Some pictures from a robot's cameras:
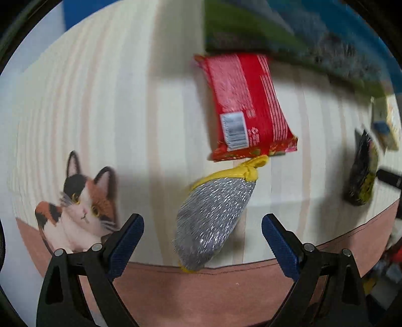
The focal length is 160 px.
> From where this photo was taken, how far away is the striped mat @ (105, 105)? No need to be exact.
Approximately 0.14 m.
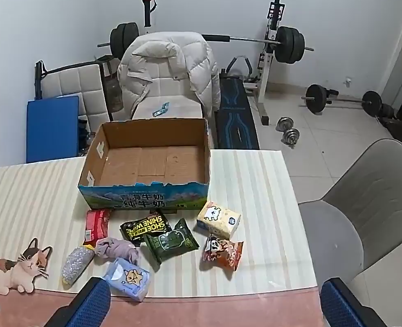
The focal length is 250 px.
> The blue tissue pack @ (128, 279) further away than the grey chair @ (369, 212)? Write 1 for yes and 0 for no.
0
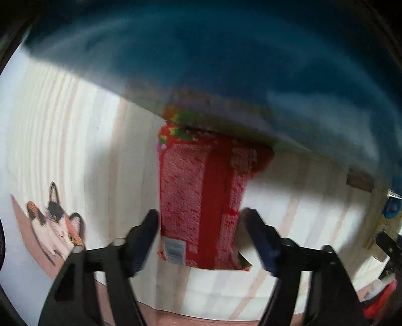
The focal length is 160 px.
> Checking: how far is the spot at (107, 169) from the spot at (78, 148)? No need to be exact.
Approximately 0.05 m.
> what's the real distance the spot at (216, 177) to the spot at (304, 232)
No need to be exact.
Approximately 0.10 m.
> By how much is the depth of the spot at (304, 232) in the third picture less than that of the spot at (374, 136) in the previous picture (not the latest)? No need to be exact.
2.06 m.
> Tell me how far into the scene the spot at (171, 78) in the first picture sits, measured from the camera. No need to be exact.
Approximately 0.14 m.
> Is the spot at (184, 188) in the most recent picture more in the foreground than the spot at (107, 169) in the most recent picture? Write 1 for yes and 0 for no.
1
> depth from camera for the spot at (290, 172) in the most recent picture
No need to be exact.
Approximately 0.11 m.
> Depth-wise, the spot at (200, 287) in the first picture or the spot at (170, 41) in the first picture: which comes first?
The spot at (170, 41) in the first picture.
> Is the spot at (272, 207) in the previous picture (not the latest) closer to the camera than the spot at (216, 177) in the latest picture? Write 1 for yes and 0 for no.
0
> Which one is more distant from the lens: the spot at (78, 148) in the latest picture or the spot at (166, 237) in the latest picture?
The spot at (78, 148) in the latest picture.
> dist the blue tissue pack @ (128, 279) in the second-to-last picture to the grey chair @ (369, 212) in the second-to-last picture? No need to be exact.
Approximately 0.95 m.
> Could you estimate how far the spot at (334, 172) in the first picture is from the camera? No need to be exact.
Approximately 0.15 m.
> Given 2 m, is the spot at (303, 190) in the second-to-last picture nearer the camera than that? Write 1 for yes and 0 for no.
1
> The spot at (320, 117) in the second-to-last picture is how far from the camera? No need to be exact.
Approximately 2.27 m.
